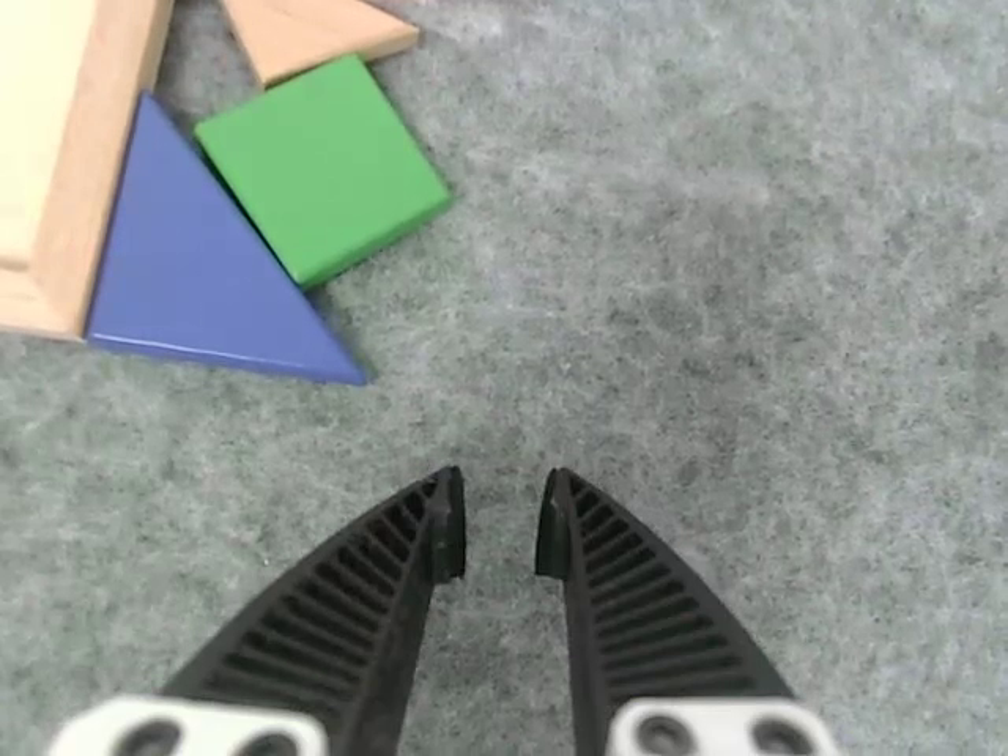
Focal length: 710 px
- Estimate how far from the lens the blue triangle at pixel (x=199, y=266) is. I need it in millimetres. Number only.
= 128
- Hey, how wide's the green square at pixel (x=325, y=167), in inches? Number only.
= 1.4
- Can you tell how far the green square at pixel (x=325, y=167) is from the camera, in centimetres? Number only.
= 13.7
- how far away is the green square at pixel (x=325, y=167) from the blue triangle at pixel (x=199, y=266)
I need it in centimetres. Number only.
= 3.0
